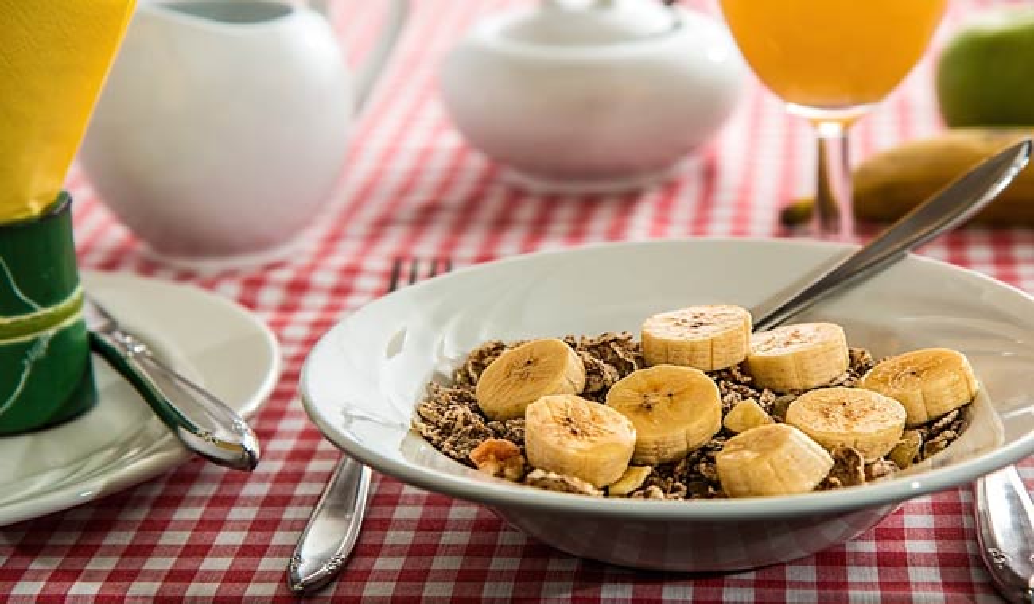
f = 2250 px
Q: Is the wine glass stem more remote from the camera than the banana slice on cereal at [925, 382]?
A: Yep.
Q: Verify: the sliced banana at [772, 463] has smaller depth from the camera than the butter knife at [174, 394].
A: Yep.
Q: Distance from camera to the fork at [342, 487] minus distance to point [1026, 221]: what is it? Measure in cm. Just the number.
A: -22.8
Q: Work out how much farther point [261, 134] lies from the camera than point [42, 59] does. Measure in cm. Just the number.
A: 21.0
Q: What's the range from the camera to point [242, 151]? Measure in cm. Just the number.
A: 86.2
